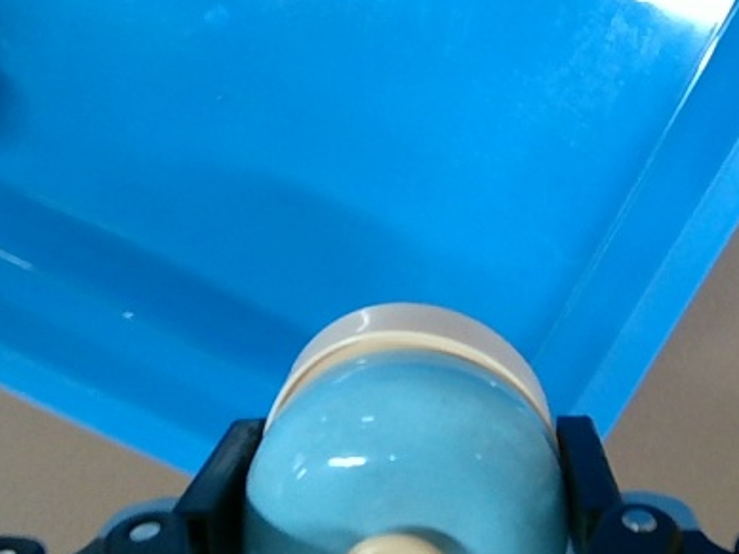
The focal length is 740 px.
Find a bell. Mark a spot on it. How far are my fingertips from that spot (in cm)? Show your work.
Where the fingertips would meet: pixel (411, 448), depth ≈ 16.4 cm
Bell: pixel (410, 473), depth ≈ 11.3 cm
Forward = object depth - fingertip depth = 11.3 - 16.4 = -5.1 cm
Right of the fingertips ≈ 0.3 cm
Down from the fingertips ≈ -1.5 cm
Distance = √(forward² + right² + down²) = √((-5.1)² + 0.3² + (-1.5)²) = 5.3 cm
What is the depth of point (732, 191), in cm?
20.8
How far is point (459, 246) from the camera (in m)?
0.24
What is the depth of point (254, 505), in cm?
12.0
